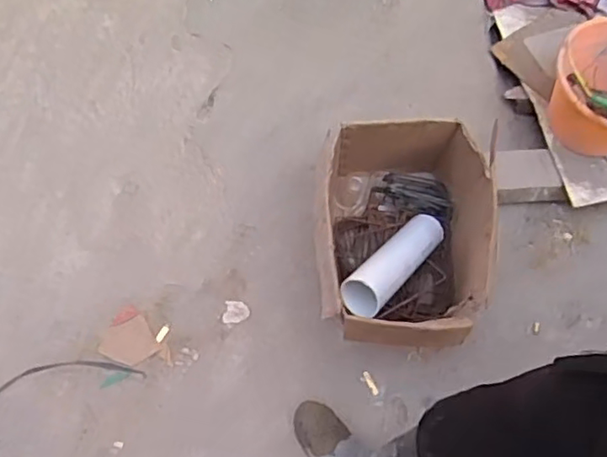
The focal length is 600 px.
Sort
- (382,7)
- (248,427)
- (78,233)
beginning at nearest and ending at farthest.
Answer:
(248,427)
(78,233)
(382,7)

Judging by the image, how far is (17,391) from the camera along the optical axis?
146.5 centimetres

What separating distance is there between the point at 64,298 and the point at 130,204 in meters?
0.286

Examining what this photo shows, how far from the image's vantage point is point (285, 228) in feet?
5.348

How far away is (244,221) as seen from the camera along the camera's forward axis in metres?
1.625

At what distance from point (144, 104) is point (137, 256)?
0.415 metres

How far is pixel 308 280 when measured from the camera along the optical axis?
1.511 metres

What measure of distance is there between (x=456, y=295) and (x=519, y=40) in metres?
0.757

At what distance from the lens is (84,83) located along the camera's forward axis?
1.657m

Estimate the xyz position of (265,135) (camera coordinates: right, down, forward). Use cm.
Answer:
(-10.2, -25.4, 162.9)

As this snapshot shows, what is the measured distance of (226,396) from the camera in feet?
4.631

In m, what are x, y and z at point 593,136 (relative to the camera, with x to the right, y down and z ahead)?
(0.718, -0.229, 1.454)

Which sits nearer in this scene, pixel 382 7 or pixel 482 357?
pixel 482 357

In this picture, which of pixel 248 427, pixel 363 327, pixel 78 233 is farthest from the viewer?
pixel 78 233

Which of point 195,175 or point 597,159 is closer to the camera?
point 597,159

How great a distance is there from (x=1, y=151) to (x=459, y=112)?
4.005 feet

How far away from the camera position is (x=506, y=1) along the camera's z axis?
5.576ft

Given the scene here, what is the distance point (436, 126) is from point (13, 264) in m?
1.132

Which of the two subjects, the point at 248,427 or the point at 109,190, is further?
the point at 109,190

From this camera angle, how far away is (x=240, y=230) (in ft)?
5.322

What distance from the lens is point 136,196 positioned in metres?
1.622

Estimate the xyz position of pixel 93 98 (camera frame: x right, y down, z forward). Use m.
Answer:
(-0.572, -0.356, 1.641)

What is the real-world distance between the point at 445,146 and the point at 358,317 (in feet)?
1.481
